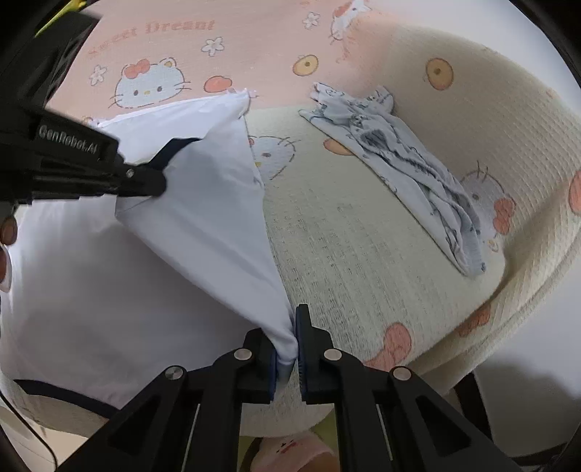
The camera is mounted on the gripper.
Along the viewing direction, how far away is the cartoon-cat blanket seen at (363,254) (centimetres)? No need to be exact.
17

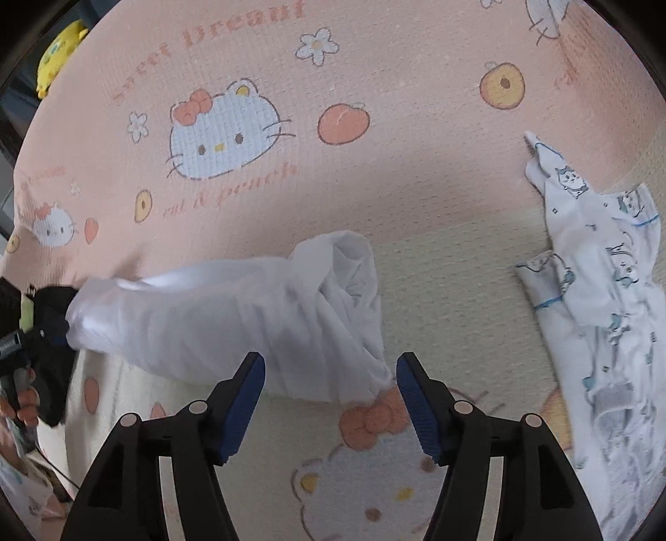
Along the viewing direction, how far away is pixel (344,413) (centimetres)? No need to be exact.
15

